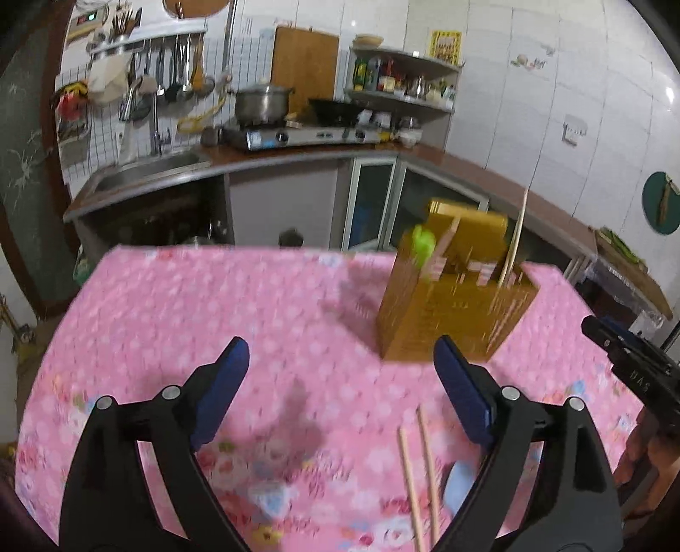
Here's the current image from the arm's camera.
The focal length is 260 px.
1. Please determine whether the spot at x=141, y=211 is closer to the camera than the spot at x=222, y=85.
yes
2. Please determine whether the spot at x=465, y=178 is closer to the camera than the spot at x=192, y=311.
no
3. Please determine whether the spot at x=378, y=111 is closer to the camera than the spot at x=295, y=99.
no
4. Estimate the real-world distance between the spot at x=192, y=311 and the spot at x=141, y=211. I need it in inches. Number only.
28.6
5. Is the camera more than 18 inches away from the spot at x=317, y=168?
yes
6. Work out how far the spot at x=465, y=178 is from the spot at x=317, y=168. I need it in inches. Number only.
26.8
7. distance from the spot at x=378, y=111 to the spot at x=295, y=99? I need it in inches. Number only.
24.3
